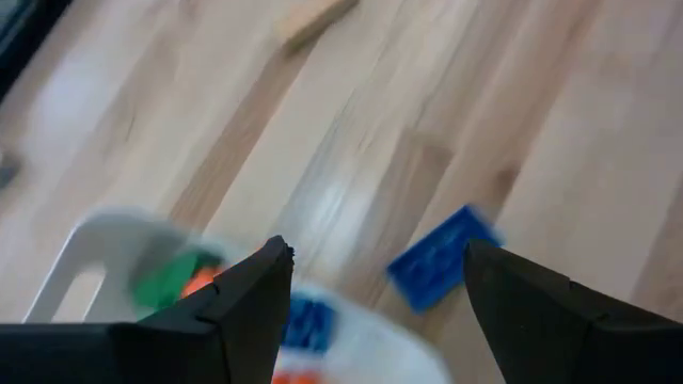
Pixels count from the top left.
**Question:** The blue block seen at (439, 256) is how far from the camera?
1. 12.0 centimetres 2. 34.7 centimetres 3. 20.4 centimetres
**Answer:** 3

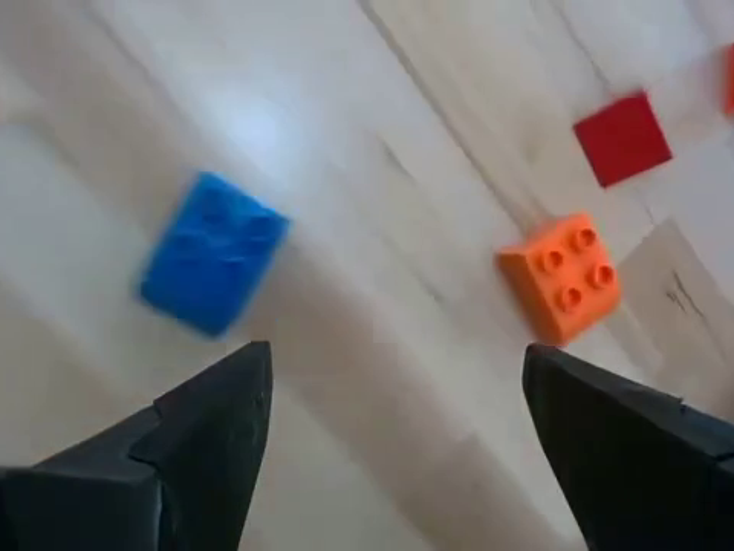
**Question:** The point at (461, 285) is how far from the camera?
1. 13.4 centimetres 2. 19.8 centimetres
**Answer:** 2

